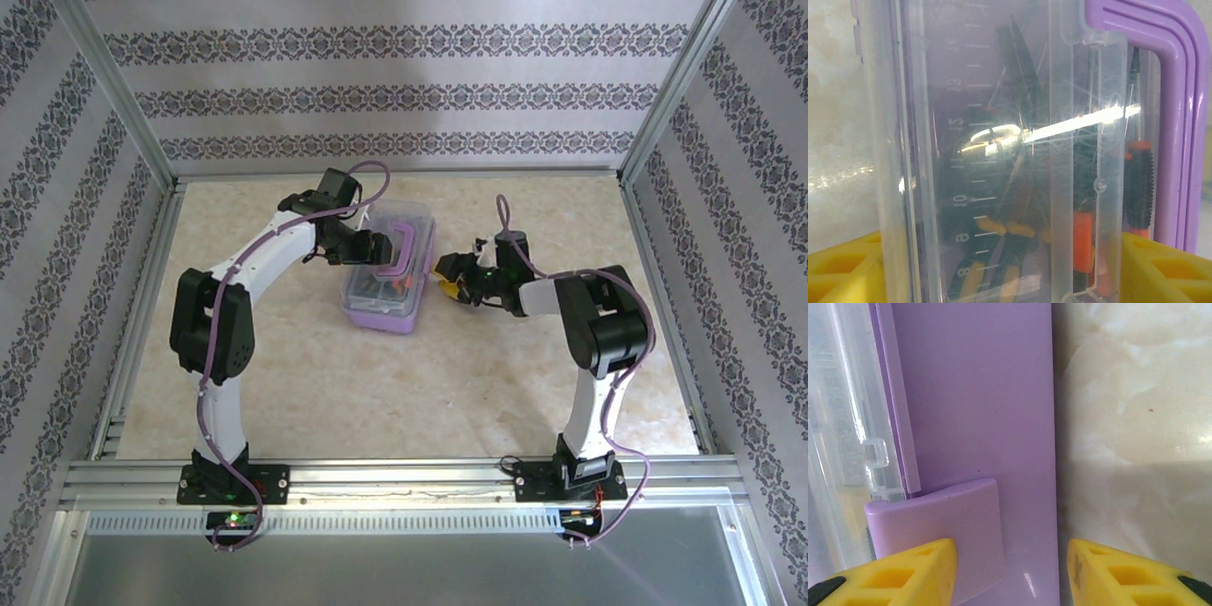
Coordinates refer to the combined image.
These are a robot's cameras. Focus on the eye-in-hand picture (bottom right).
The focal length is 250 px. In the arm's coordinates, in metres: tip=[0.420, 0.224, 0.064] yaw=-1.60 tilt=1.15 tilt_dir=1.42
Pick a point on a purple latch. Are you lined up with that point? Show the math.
Purple latch: pixel (937, 535)
Spot straight below the gripper: (1109, 519)
Gap right in the image ≈ -0.009 m
Gap up in the image ≈ 0.008 m (measured in the arm's xy plane; from this camera angle, the point appears below the landing spot)
Image right, in the arm's axes = (cos(yaw), sin(yaw)) = (cos(-1.60), sin(-1.60)) = (-0.029, -1.000)
Image up, in the arm's axes = (-sin(yaw), cos(yaw)) = (1.000, -0.029)
Move = gap right × image right + gap up × image up = -0.009 × (-0.029, -1.000) + 0.008 × (1.000, -0.029) = (0.008, 0.009) m
New position = tip + move = (0.420, 0.224) + (0.008, 0.009) = (0.428, 0.233) m
Length of the move = √(0.008² + 0.009²) = 0.012 m
Lined up (within 0.02 m)? 0.012 < 0.02, so yes
